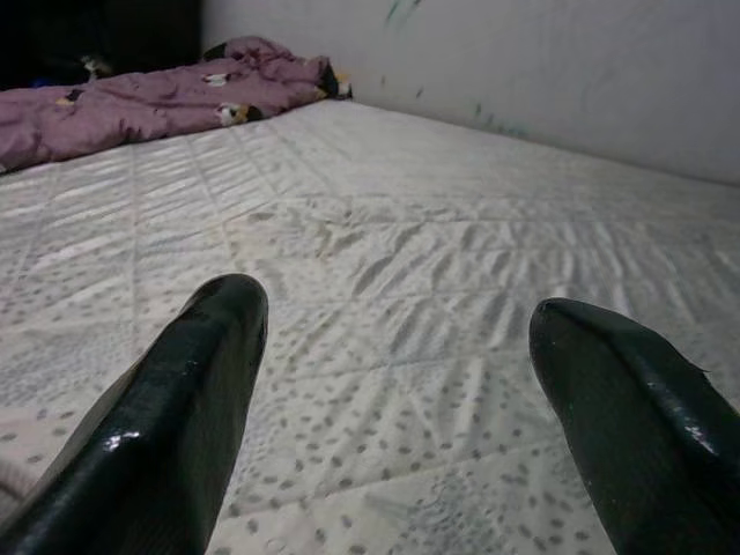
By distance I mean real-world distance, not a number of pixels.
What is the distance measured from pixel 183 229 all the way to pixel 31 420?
12.16 inches

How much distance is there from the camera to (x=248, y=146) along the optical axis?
0.932 metres

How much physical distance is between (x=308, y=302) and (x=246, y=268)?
0.091m

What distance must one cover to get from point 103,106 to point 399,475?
3.014ft

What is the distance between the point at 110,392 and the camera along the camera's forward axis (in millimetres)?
63

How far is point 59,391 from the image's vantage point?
1.096 ft

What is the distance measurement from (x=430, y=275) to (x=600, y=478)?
486 millimetres

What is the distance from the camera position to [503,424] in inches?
14.27

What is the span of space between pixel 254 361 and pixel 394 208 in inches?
25.66

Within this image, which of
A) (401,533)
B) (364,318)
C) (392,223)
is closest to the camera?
(401,533)

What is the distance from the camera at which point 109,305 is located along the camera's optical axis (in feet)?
1.401

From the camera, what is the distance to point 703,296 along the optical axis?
0.624 m

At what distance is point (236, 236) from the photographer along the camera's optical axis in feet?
1.907

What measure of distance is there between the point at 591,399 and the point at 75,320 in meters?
0.436

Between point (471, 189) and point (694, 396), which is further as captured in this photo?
point (471, 189)

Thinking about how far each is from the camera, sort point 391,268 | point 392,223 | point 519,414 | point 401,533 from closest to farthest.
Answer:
1. point 401,533
2. point 519,414
3. point 391,268
4. point 392,223

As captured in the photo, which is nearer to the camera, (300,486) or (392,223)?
(300,486)

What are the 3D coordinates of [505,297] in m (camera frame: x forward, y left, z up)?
(0.538, -0.155, -0.023)

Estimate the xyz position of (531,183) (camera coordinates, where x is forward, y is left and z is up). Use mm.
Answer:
(974, -334, 196)

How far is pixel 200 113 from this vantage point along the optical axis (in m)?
1.007

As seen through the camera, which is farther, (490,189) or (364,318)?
(490,189)

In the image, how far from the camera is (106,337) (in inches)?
15.37

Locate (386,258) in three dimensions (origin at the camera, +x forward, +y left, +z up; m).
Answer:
(0.583, -0.020, 0.023)
